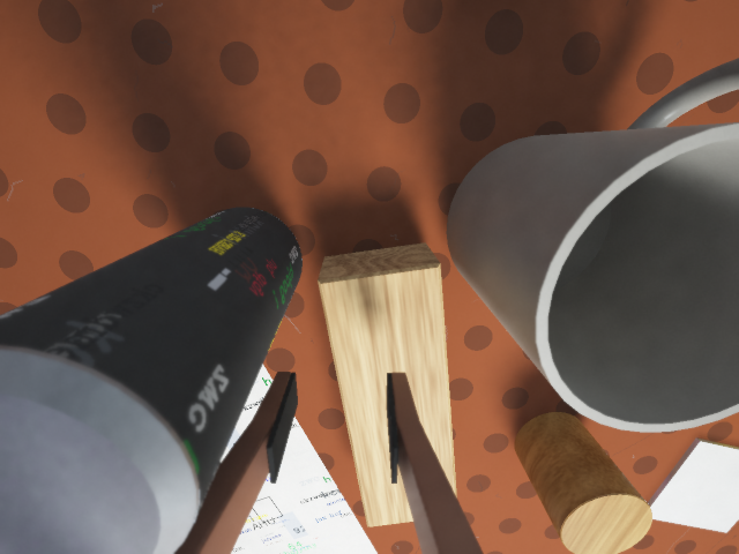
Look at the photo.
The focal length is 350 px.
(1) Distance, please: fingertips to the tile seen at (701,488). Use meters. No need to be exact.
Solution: Approximately 0.28 meters.
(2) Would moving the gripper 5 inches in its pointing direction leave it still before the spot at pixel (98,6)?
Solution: No
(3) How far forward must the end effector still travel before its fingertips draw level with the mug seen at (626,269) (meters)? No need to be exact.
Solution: 0.04 meters.
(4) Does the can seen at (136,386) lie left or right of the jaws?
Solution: The answer is left.
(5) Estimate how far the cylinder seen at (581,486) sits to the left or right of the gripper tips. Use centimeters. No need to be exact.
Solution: Roughly 12 centimeters right for the cylinder seen at (581,486).
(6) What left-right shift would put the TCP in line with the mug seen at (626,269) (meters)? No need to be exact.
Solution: I'd say 0.13 meters right.
